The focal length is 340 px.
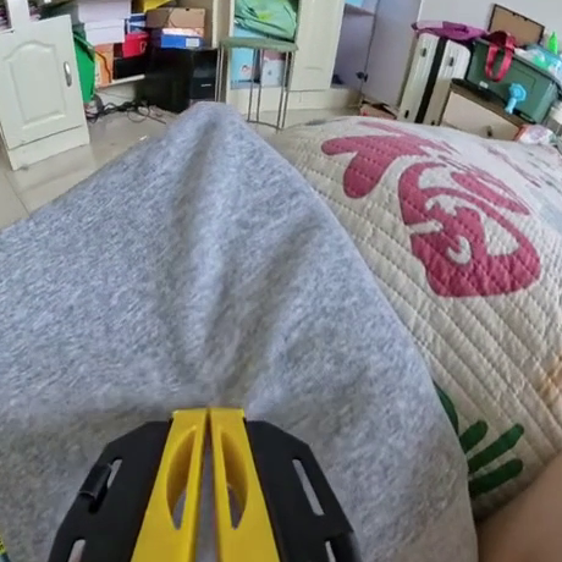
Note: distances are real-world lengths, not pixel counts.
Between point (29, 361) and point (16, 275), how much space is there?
8.9 centimetres

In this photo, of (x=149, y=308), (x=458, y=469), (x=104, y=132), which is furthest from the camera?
(x=104, y=132)

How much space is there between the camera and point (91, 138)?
186.9 centimetres

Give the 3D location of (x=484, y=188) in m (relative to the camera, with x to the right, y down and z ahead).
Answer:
(0.197, -0.102, 0.318)

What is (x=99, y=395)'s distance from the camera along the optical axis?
0.21 m

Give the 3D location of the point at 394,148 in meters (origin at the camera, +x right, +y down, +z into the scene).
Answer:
(0.117, -0.141, 0.353)

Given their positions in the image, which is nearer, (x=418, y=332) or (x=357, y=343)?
(x=357, y=343)

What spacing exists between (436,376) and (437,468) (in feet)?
0.36

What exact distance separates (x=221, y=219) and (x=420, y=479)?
236mm

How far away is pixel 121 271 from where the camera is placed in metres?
0.27

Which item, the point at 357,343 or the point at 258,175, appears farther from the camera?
the point at 258,175

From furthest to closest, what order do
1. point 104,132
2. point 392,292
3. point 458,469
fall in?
1. point 104,132
2. point 392,292
3. point 458,469

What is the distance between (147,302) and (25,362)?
113 mm

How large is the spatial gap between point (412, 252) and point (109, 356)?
0.871 feet

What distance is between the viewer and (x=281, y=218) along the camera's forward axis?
0.29 metres

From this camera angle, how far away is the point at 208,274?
0.26m

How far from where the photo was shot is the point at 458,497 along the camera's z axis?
0.600ft

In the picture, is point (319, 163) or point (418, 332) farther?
point (319, 163)

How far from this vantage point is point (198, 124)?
1.083ft

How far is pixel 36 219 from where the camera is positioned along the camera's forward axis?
0.927 ft

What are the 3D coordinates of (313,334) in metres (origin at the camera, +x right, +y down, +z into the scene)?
(0.021, 0.034, 0.225)

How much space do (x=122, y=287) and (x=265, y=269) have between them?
0.377 ft

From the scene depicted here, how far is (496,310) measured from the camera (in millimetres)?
268
